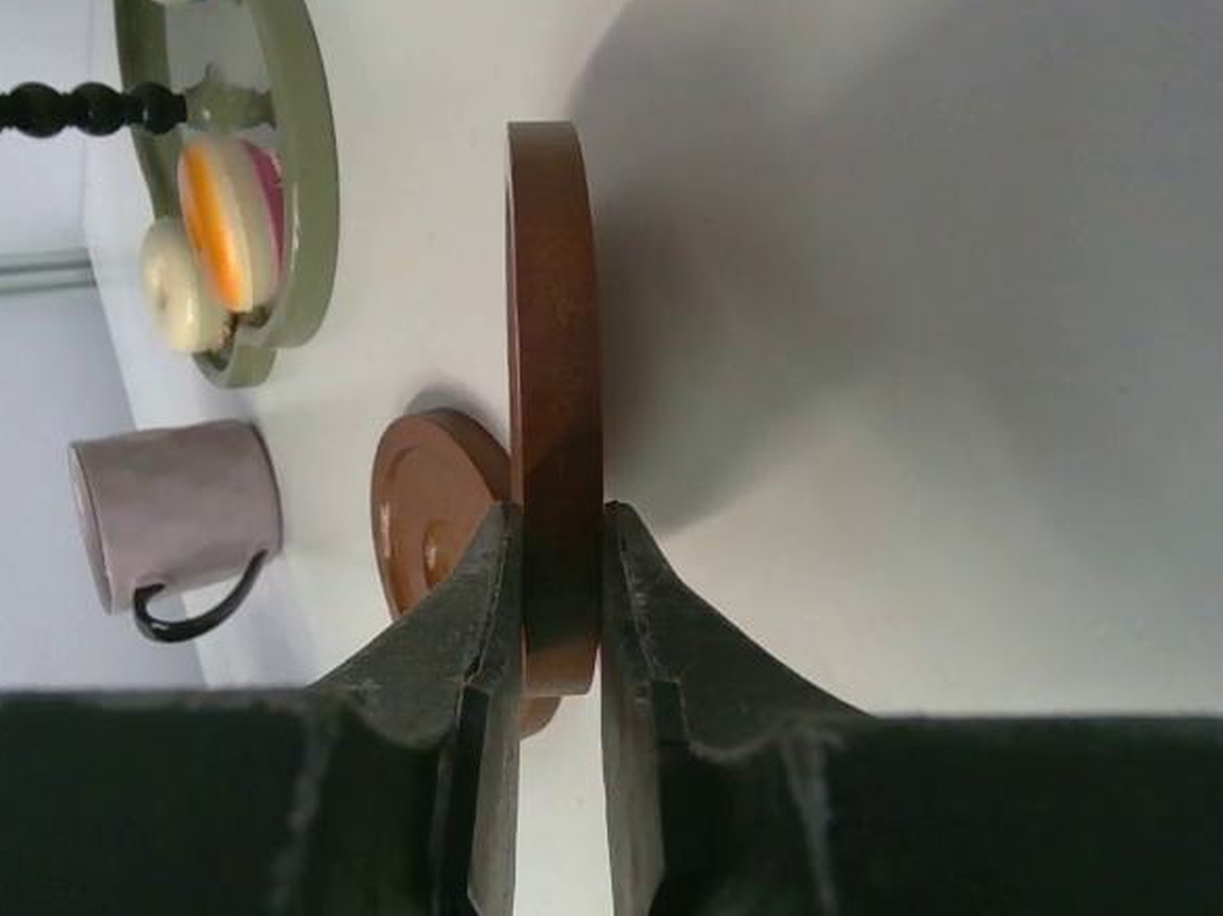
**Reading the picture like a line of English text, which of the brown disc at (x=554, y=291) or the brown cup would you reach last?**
The brown disc

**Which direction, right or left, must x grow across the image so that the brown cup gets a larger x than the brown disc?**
Left

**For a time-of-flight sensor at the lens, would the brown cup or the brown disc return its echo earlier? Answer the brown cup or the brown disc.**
The brown disc

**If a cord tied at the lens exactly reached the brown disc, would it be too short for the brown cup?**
Yes

